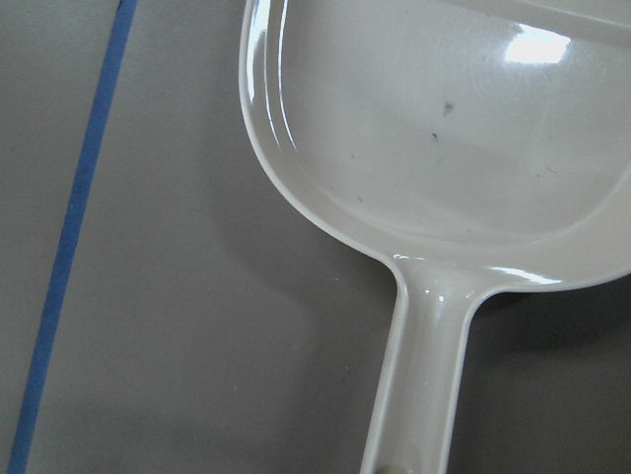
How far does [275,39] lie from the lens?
0.805 feet

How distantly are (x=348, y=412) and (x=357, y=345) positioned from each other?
0.037 metres

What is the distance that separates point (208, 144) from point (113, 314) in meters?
0.107

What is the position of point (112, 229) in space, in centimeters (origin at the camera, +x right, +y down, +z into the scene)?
(-11.1, -0.6, 25.1)

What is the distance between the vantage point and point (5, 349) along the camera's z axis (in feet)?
0.836

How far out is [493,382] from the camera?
0.244 meters

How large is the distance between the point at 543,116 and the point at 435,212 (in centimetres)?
7.6

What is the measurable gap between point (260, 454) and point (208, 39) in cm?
22.7

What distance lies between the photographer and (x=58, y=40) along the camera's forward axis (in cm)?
25.1

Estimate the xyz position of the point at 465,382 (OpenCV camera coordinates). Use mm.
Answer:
(80, 76, 245)

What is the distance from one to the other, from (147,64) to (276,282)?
5.43 inches

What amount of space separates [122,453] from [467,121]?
0.260 meters

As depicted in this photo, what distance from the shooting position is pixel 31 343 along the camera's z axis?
25.4cm

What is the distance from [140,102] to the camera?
250 mm

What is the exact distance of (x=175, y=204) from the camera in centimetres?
25.0

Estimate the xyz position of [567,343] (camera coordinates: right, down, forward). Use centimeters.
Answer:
(13.3, 5.5, 24.3)

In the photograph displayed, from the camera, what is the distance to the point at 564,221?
0.790ft

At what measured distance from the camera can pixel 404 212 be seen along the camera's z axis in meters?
0.242
